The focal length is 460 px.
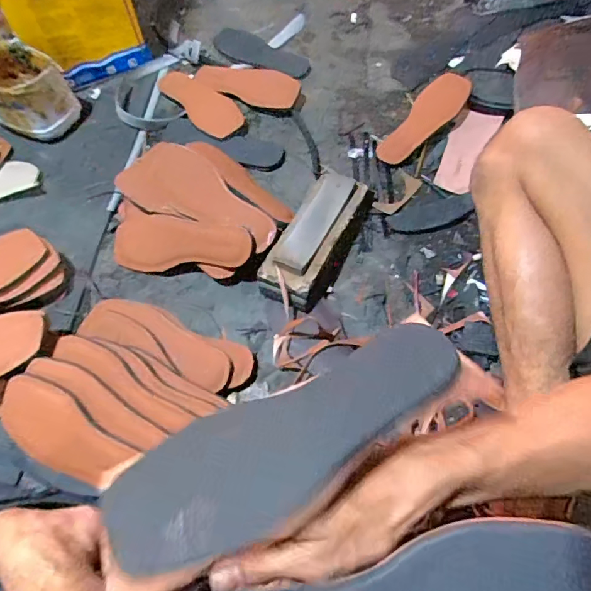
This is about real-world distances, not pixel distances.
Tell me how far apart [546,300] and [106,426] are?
0.512 meters

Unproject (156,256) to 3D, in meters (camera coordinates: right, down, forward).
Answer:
(-0.222, -0.069, 0.747)

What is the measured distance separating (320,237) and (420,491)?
17.59 inches

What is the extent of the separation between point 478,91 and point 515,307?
532mm

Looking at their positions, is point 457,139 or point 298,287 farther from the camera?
point 457,139

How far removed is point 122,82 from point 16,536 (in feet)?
2.863

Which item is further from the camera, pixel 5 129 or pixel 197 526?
pixel 5 129

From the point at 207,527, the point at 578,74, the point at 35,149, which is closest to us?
the point at 207,527

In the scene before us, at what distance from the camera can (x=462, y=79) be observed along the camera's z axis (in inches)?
31.98

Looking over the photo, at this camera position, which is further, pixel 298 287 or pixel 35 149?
pixel 35 149

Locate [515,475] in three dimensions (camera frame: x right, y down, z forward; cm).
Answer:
(14.6, 11.5, 31.1)

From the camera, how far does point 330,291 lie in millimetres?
715

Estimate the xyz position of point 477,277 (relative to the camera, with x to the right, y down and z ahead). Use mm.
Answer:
(285, -32, 698)

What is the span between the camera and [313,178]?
2.605 ft

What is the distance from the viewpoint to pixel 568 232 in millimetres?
449

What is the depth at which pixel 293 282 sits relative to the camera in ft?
2.185

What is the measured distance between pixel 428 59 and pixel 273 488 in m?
0.987

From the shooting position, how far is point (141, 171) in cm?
76.9

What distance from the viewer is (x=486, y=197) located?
0.489 m

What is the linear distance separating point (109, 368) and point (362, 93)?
685 mm

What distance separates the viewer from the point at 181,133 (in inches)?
36.34

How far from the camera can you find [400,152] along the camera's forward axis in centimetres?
81.6

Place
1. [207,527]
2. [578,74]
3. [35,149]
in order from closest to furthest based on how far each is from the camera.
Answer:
[207,527], [578,74], [35,149]
